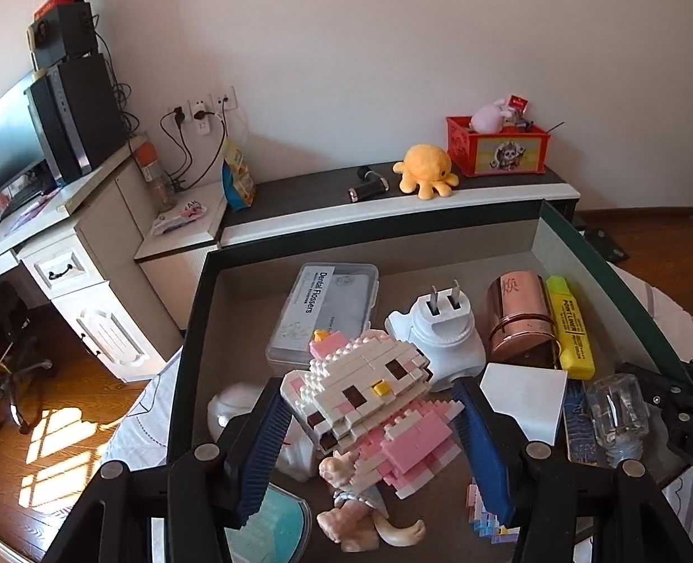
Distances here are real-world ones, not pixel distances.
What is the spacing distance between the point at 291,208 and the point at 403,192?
1.136 ft

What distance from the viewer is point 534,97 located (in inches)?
42.34

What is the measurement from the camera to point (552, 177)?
1036 mm

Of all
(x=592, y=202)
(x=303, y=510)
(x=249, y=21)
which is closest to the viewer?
(x=303, y=510)

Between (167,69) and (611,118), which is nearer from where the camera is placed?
(167,69)

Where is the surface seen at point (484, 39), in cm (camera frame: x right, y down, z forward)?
(47.1, -87.4, 93.3)

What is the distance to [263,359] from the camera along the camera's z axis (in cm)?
23.3

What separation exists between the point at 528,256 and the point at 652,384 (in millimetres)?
171

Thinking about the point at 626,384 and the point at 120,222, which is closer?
the point at 626,384

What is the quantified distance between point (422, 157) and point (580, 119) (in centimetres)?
87.6

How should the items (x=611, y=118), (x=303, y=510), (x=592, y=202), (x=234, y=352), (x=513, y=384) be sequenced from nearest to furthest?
(x=303, y=510) → (x=513, y=384) → (x=234, y=352) → (x=611, y=118) → (x=592, y=202)

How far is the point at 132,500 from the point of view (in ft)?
0.189

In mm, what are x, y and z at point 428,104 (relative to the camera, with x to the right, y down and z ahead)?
(283, -640, 1097)

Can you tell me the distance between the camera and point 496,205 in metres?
0.252

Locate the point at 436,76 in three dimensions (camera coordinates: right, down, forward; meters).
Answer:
(0.302, -0.728, 1.030)

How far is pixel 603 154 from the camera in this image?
48.36 inches

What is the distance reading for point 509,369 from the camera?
0.173 metres

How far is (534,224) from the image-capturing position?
26.4 centimetres

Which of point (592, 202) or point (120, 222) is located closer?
point (120, 222)

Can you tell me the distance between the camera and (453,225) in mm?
260

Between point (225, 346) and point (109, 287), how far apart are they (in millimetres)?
814

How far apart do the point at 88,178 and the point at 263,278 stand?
2.839 ft

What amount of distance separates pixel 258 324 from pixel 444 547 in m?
0.200
